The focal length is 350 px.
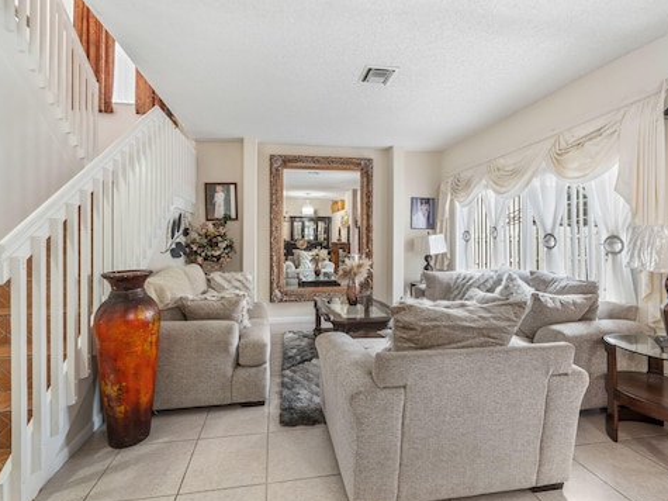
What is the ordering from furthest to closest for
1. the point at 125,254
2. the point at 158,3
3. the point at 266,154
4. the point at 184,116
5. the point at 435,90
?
the point at 266,154
the point at 184,116
the point at 435,90
the point at 125,254
the point at 158,3

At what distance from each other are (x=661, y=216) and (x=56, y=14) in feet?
15.9

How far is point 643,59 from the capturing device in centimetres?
263

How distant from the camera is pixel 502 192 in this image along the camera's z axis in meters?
4.09

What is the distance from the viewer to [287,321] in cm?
518

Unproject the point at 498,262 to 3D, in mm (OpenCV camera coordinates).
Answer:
(2085, 156, 4463)

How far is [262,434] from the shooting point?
2.16 metres

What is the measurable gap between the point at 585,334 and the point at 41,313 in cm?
314

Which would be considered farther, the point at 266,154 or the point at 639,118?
the point at 266,154

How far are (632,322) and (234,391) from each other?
2.84m

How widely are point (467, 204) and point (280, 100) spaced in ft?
9.71

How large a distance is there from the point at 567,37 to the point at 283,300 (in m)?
4.22

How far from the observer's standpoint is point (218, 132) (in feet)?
15.3

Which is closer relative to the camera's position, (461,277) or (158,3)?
(158,3)

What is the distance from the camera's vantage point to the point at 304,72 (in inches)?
118

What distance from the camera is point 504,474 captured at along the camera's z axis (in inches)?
61.6

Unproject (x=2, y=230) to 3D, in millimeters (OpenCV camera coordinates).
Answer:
(-2310, -140, 2401)

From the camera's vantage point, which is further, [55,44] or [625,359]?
[55,44]

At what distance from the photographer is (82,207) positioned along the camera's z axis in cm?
196

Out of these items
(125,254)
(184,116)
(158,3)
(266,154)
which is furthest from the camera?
(266,154)

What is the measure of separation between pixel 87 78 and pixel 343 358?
12.0 ft

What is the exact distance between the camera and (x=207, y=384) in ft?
7.93

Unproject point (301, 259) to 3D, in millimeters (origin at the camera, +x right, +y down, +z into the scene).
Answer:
(-495, 144, 5308)
